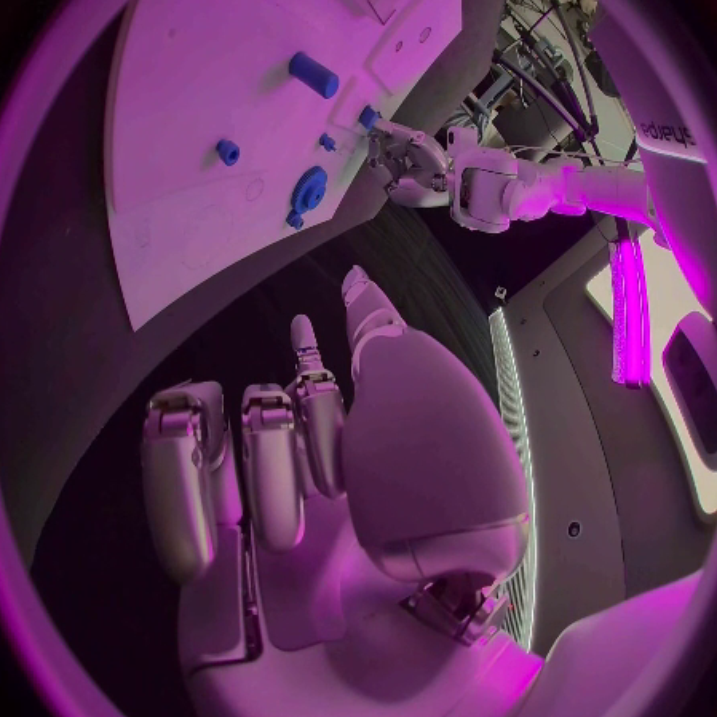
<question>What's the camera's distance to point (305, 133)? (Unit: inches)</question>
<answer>7.2</answer>
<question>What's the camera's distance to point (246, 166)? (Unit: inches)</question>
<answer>6.1</answer>
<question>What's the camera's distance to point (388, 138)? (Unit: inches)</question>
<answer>10.1</answer>
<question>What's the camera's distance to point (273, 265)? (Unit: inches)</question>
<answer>15.1</answer>
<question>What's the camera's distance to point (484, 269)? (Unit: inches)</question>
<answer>98.0</answer>
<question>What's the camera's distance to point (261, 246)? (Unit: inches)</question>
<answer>10.9</answer>
